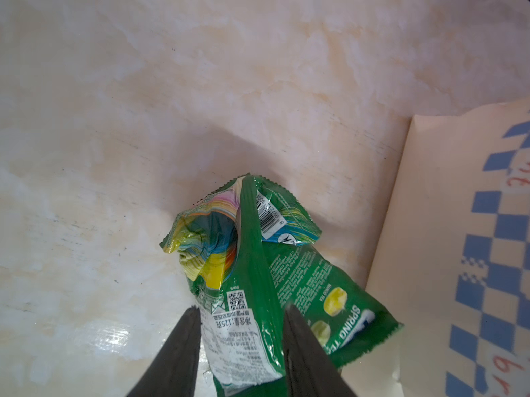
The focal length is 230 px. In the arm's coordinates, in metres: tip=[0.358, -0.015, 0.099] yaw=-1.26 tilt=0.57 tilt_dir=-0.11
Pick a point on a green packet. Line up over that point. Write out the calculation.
Green packet: at (262, 279)
Spot straight below the gripper: (225, 295)
Gap right in the image ≈ 0.017 m
Gap up in the image ≈ 0.009 m
Image right, in the arm's axes = (cos(yaw), sin(yaw)) = (cos(-1.26), sin(-1.26)) = (0.306, -0.952)
Image up, in the arm's axes = (-sin(yaw), cos(yaw)) = (0.952, 0.306)
Move = gap right * image right + gap up * image up = 0.017 * (0.306, -0.952) + 0.009 * (0.952, 0.306) = (0.014, -0.013) m
Target = tip + move = (0.358, -0.015) + (0.014, -0.013) = (0.372, -0.028) m
Distance to move = sqrt(0.014^2 + (-0.013)^2) = 0.019 m
Already lined up (within 0.02 m)? 0.019 < 0.02, so yes
